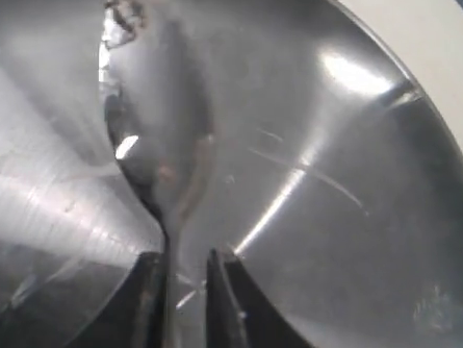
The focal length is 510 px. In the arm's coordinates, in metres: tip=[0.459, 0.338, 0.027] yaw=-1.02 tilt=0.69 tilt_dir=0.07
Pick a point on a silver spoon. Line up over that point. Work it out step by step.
Silver spoon: at (158, 126)
Where the gripper would land: (133, 286)
Gap right in the image ≈ 0.007 m
Gap up in the image ≈ 0.054 m
Image right, in the arm's axes = (cos(yaw), sin(yaw)) = (cos(-1.02), sin(-1.02)) = (0.523, -0.852)
Image up, in the arm's axes = (-sin(yaw), cos(yaw)) = (0.852, 0.523)
Move = gap right · image right + gap up · image up = 0.007 · (0.523, -0.852) + 0.054 · (0.852, 0.523) = (0.050, 0.022) m
Target = tip + move = (0.459, 0.338) + (0.050, 0.022) = (0.509, 0.360) m
Distance to move = √(0.050² + 0.022²) = 0.055 m
Lined up before moving (within 0.02 m)? 0.055 ≥ 0.02, so no
